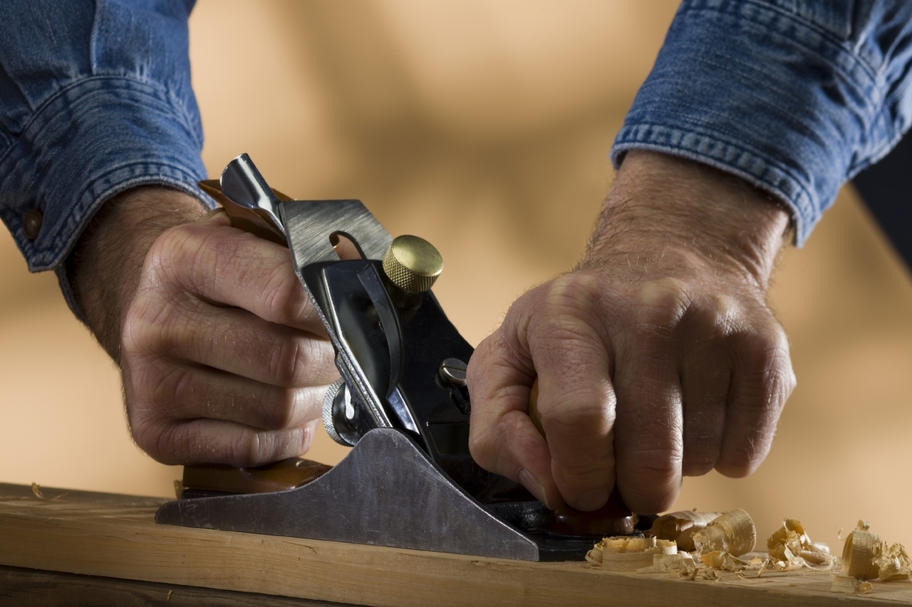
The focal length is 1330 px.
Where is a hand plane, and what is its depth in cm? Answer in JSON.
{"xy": [377, 409], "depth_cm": 47.9}
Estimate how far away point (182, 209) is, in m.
0.661
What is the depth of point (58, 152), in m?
0.675
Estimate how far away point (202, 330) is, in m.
0.544
